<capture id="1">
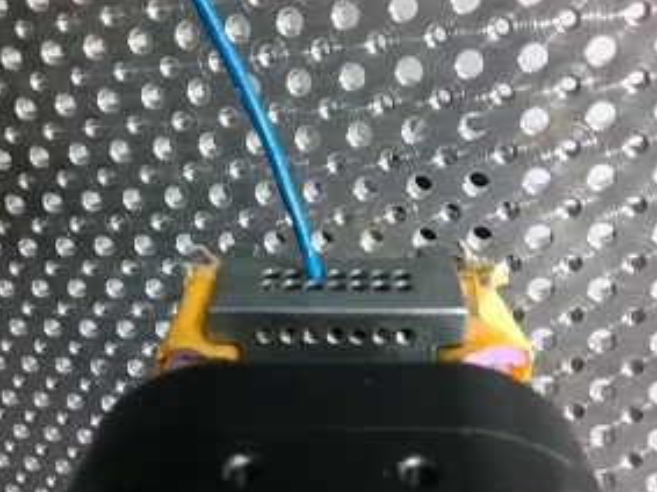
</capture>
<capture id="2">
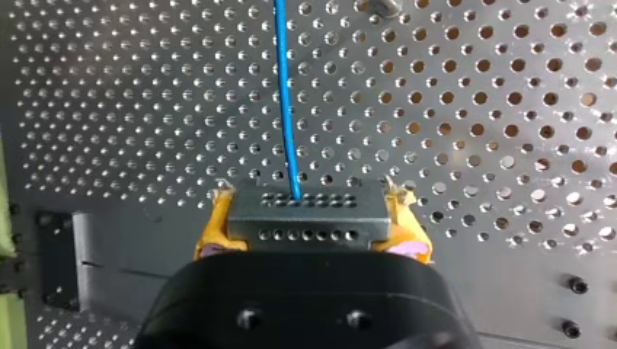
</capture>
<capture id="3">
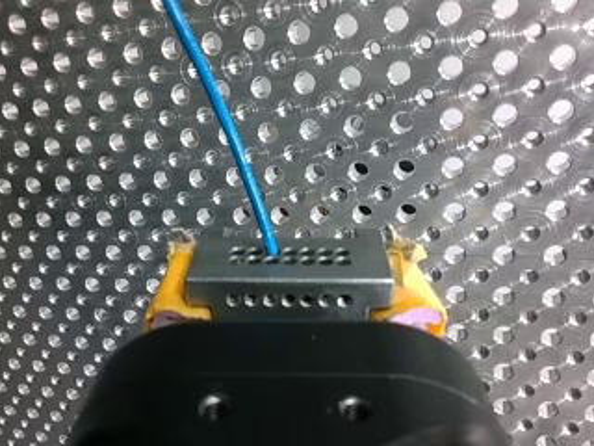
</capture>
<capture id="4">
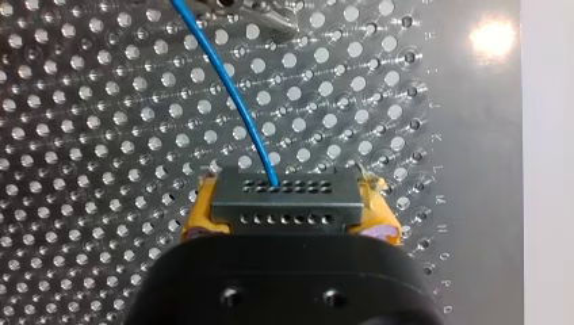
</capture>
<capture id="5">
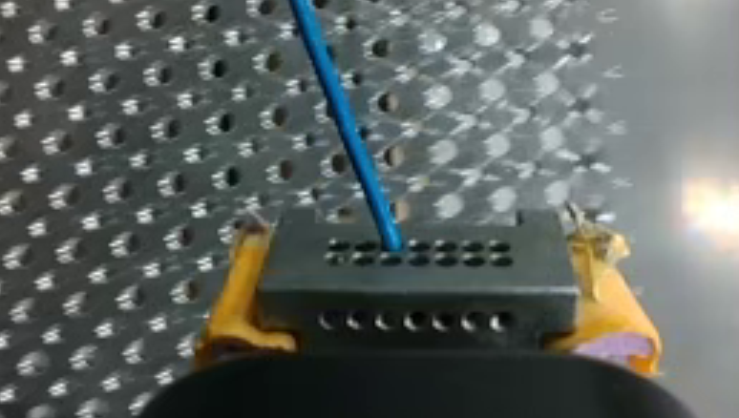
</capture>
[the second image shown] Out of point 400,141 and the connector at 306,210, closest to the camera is the connector at 306,210.
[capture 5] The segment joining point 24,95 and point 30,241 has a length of 54 mm.
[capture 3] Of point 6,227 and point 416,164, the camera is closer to point 416,164.
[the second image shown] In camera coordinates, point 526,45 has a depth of 265 mm.
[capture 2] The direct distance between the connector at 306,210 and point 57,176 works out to 384 mm.
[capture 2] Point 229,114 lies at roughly 343 mm from the camera.
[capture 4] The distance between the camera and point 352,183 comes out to 133 mm.
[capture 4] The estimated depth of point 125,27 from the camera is 262 mm.
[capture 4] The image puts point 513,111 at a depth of 243 mm.
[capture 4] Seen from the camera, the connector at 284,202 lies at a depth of 126 mm.
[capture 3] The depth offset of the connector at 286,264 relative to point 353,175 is -128 mm.
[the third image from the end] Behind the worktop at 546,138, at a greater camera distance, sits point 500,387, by 47 mm.
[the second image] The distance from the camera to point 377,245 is 115 mm.
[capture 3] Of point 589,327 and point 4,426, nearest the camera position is point 589,327.
